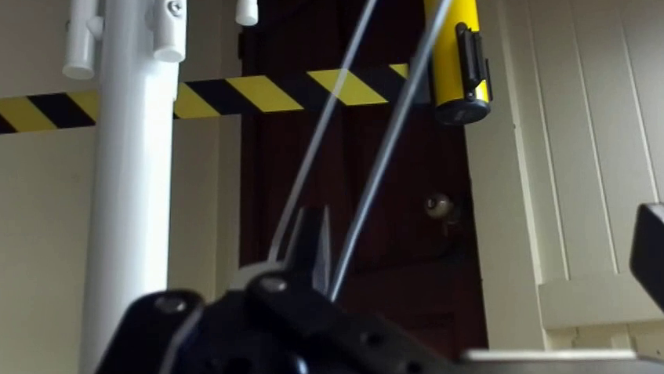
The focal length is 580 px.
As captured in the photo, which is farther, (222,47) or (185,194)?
(222,47)

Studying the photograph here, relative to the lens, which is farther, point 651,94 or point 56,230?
point 56,230

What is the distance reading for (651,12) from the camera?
0.947m

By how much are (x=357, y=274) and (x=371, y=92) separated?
81.1 centimetres

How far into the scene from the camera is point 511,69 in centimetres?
116.2

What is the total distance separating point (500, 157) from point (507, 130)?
58mm

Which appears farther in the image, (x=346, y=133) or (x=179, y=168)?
(x=179, y=168)

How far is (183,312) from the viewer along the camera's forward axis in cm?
10.8

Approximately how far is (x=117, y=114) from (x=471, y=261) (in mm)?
956

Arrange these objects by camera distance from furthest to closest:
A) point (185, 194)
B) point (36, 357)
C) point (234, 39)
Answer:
point (234, 39), point (185, 194), point (36, 357)

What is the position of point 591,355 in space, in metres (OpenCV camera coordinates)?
(0.044, 0.029, 0.097)

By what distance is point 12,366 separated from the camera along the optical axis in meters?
1.492

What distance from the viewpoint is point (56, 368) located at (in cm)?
154.3

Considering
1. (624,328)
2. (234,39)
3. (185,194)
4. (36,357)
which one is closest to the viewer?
(624,328)

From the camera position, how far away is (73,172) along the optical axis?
5.518ft

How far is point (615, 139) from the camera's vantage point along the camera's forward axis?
97.3 cm

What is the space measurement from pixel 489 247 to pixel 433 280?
156 mm

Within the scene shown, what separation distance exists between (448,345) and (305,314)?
1.137 m

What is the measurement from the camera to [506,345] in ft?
3.520

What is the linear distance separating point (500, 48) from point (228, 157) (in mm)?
1068

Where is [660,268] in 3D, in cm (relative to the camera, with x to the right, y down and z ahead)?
(8.4, 2.1, 14.2)

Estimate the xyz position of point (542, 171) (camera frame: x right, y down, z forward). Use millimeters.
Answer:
(405, -30, 1077)

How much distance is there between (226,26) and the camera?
7.013 ft
